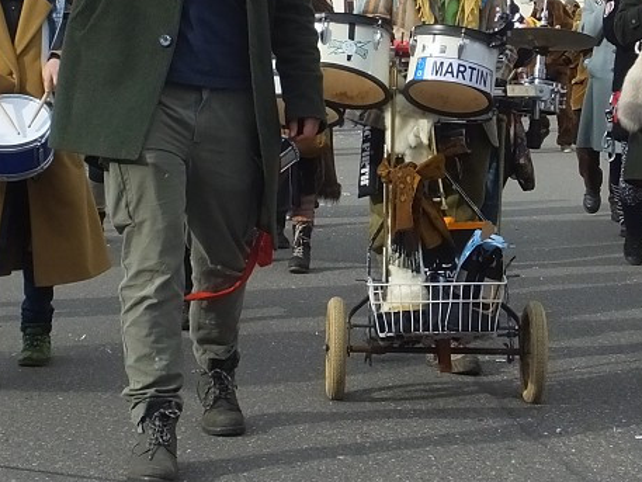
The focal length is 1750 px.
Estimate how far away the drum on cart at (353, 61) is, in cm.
619.9
